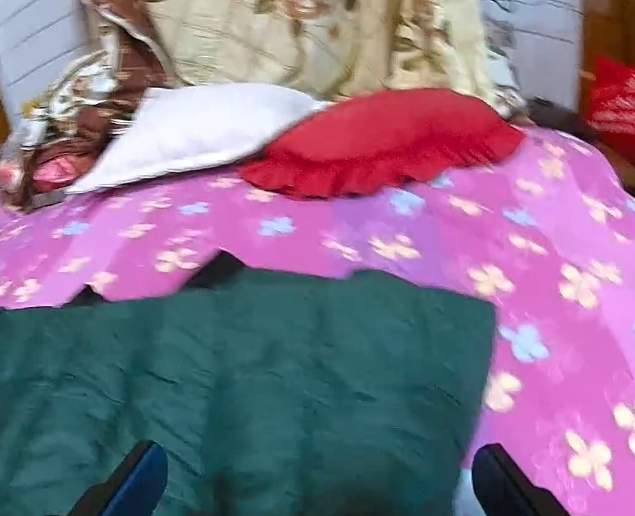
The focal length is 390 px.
When you look at this photo, can you tell me which of the two, the point at 502,279 or the point at 344,27, is positioned farther away from the camera that took it?
[a] the point at 344,27
[b] the point at 502,279
=> a
Say the depth of the point at 562,269.
[a] 20.2cm
[b] 29.7cm
=> b
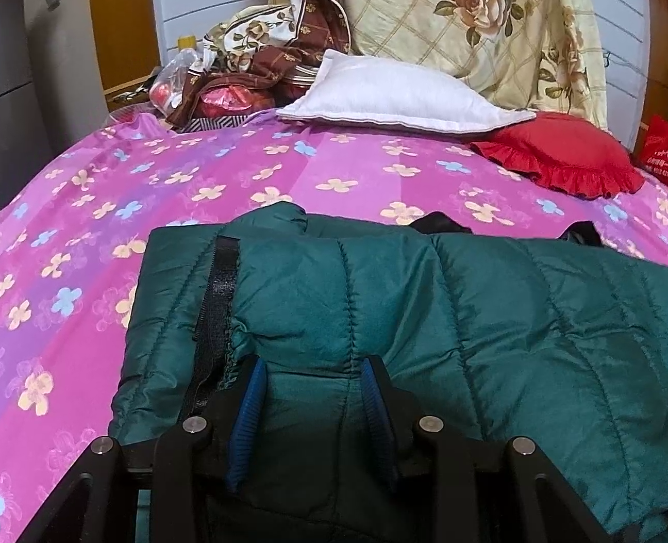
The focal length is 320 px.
When you look at this photo, can you tell me which of the two, the point at 458,299 or the point at 362,538, is positioned farther away from the camera that took it?
[a] the point at 458,299
[b] the point at 362,538
=> a
Say the depth of the point at 303,525.
[a] 7.1cm
[b] 11.2cm
=> a
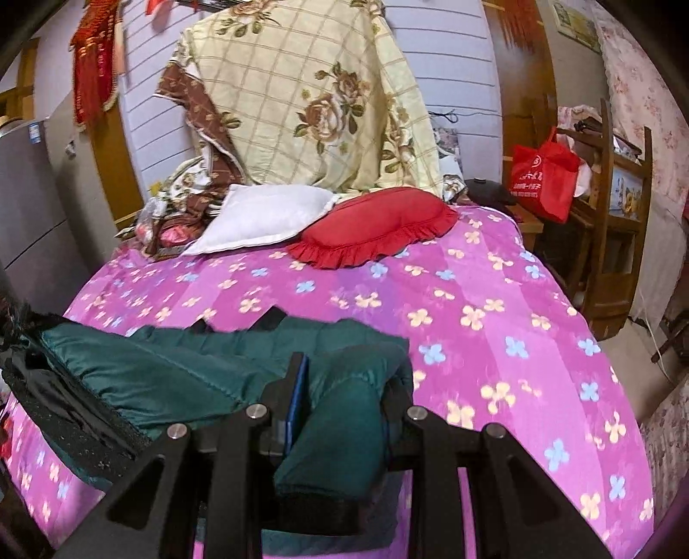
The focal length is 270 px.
When you look at this photo, can you tell me which of the two, the point at 284,172 or the point at 547,369, is positioned farther away from the camera that took it?
[a] the point at 547,369
[b] the point at 284,172
=> b
Say the depth of the point at 518,118.
[a] 20.9cm
[b] 38.8cm
[c] 71.9cm
[d] 11.3cm
=> c
